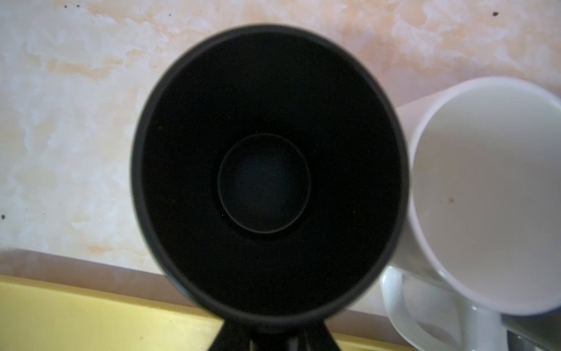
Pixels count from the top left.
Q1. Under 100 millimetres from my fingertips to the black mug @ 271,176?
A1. yes

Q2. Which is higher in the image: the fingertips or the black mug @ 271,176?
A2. the black mug @ 271,176

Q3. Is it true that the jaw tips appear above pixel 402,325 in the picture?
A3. yes

